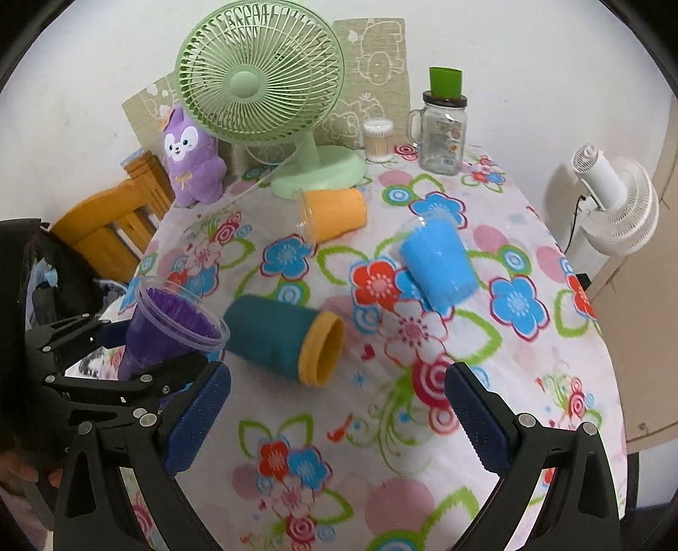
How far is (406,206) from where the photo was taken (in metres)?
0.358

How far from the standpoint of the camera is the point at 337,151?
44.4 centimetres

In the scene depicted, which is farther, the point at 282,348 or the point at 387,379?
the point at 387,379

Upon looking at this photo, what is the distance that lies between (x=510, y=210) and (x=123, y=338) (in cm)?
49.4

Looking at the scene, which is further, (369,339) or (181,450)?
(369,339)

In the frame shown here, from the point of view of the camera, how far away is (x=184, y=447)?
0.209ft

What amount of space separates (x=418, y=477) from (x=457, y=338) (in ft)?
0.451

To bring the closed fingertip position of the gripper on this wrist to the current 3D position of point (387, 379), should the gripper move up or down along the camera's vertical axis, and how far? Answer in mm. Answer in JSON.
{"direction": "down", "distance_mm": 46}

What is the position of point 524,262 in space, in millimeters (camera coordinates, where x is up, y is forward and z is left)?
(35, 271, -240)

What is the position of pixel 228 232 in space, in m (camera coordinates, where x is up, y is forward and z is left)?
(0.094, 0.391, 0.177)

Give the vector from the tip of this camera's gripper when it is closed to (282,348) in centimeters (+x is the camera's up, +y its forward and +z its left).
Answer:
(-1.1, 7.4, 4.5)

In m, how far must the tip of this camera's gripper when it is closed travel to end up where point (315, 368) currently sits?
0.071

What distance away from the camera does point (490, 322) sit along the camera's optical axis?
0.778 feet

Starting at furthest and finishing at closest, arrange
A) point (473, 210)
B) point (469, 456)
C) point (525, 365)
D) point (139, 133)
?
1. point (139, 133)
2. point (473, 210)
3. point (525, 365)
4. point (469, 456)

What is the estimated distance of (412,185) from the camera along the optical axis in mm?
387

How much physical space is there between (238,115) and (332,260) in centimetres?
22.1

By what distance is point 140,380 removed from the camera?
0.100m

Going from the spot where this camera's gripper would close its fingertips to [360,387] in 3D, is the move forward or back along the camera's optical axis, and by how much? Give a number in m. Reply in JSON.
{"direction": "forward", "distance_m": 0.097}

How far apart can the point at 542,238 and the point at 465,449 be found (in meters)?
0.306

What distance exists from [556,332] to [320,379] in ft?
0.861

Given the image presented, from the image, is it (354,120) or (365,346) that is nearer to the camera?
(365,346)

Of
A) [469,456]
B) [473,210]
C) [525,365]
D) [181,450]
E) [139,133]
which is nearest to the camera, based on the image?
[181,450]

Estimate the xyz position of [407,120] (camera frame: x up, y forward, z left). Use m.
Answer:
(0.346, 0.440, -0.143)

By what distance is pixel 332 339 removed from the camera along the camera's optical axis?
0.242m

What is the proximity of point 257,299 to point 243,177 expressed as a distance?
1.244 feet

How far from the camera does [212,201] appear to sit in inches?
18.10

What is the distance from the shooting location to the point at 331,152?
444 mm
